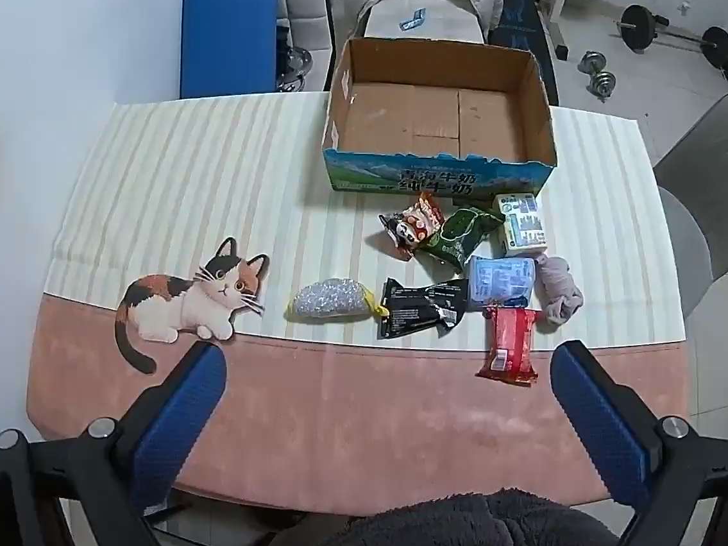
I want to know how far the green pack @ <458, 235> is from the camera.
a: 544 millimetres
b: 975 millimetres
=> a: 544 millimetres
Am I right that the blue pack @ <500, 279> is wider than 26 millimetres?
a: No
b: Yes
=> b: Yes
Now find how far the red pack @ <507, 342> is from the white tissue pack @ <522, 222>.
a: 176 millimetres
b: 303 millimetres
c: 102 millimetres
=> a: 176 millimetres
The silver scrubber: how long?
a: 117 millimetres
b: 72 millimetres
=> a: 117 millimetres
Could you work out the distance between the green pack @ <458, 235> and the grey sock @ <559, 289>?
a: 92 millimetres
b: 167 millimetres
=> b: 167 millimetres
